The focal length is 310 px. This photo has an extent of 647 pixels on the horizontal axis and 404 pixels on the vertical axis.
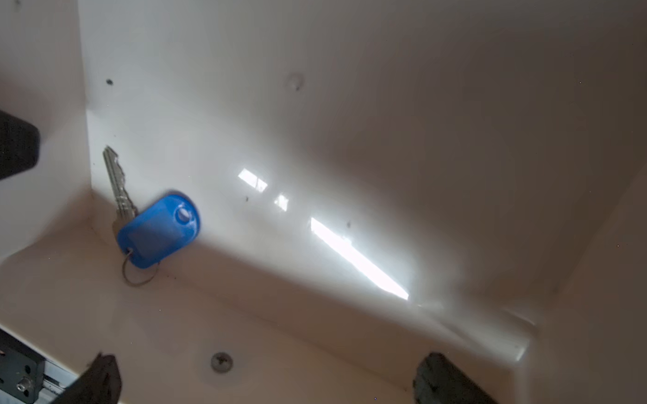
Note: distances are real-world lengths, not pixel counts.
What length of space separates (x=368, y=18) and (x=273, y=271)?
101mm

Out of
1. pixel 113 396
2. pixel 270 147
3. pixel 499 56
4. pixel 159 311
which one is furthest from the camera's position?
pixel 159 311

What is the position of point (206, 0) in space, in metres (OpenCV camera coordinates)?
(-0.042, -0.067, 0.104)

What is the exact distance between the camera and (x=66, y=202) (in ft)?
0.46

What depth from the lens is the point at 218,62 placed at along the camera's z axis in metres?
0.11

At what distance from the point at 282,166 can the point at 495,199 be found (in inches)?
2.90

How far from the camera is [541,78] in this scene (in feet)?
0.32

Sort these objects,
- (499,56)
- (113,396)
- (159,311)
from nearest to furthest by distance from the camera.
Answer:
1. (113,396)
2. (499,56)
3. (159,311)

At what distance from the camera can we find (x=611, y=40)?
93 millimetres

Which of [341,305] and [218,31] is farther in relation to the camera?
[341,305]

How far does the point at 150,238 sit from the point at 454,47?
5.80 inches

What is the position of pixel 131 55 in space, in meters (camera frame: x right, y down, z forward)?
(-0.079, -0.056, 0.117)

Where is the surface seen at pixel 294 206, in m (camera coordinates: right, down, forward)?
(-0.013, 0.002, 0.129)

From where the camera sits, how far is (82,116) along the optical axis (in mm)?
131

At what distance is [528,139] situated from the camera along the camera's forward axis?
0.343 feet

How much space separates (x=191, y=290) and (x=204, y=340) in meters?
0.03

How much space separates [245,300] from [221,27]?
0.12 metres

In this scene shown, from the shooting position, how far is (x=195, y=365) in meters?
0.13

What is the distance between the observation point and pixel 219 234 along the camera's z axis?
0.467 ft

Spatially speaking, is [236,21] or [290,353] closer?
[236,21]

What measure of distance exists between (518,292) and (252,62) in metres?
0.12

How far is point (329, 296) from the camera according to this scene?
0.14 metres

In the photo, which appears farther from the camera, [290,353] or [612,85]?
[290,353]
